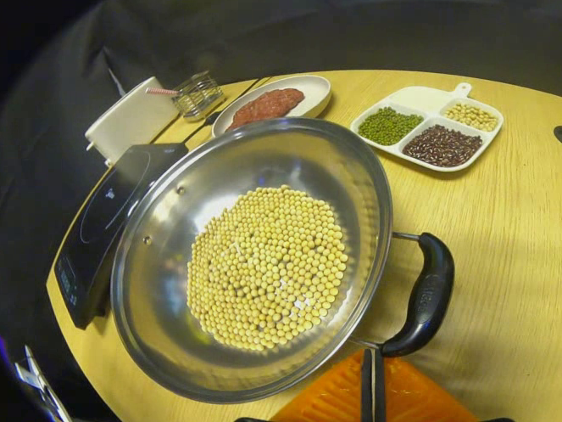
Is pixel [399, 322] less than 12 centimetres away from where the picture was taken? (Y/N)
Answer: N.
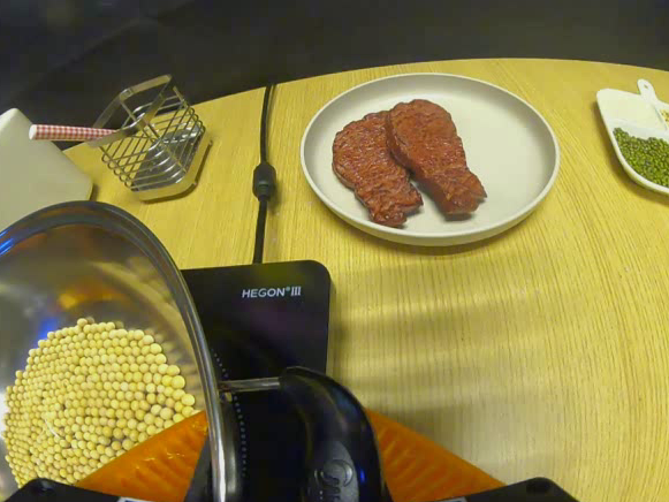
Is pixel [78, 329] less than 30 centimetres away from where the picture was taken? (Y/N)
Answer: Y.
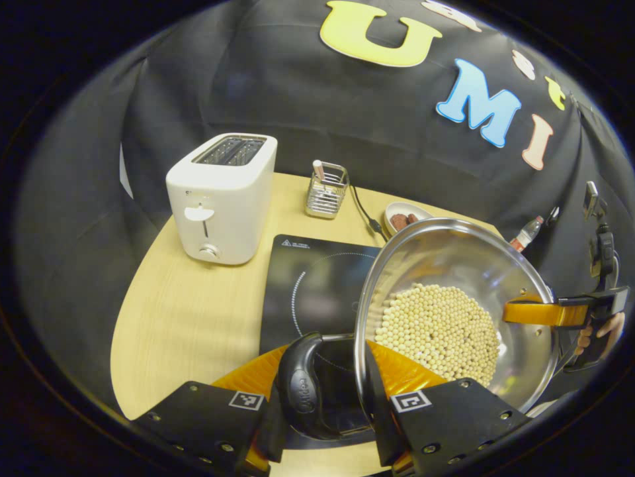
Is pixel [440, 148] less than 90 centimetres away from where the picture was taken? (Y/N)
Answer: Y.
